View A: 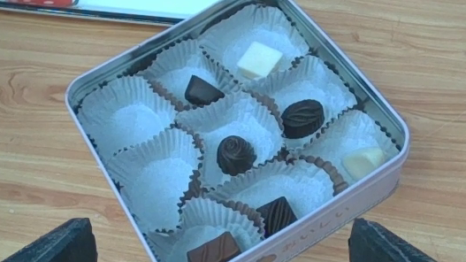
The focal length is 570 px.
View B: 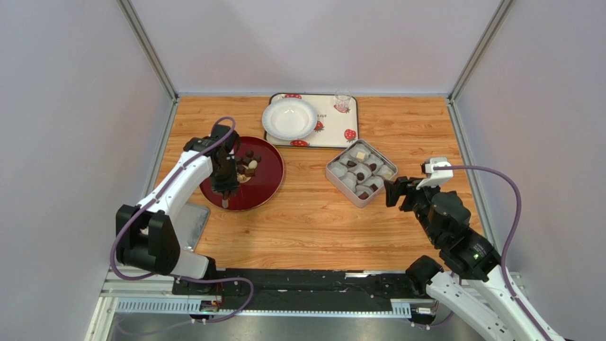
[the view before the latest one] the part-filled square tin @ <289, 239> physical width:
19.2 cm.
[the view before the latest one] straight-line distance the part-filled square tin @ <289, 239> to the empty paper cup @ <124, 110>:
17.2 cm.
